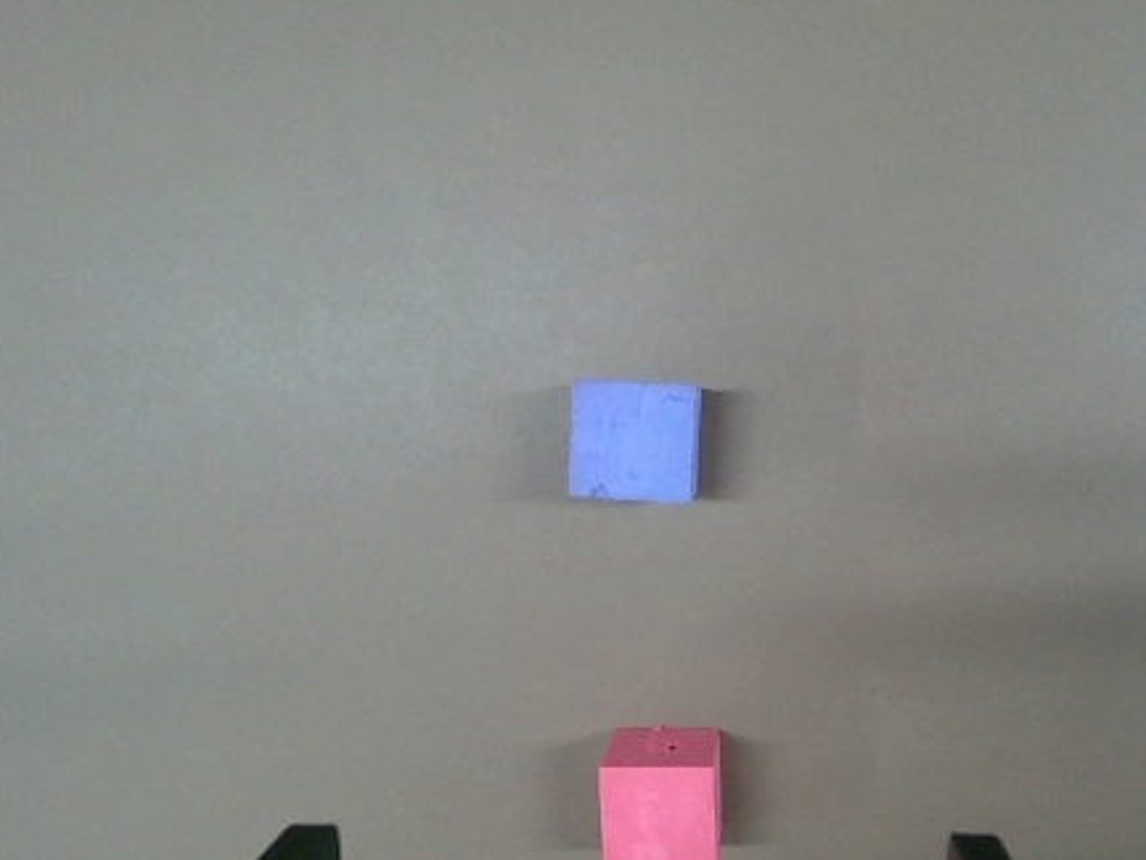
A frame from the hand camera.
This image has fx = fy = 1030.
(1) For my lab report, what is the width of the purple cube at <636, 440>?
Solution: 6.3 cm
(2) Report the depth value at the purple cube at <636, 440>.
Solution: 50.8 cm
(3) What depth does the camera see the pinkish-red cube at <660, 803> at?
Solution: 52.8 cm
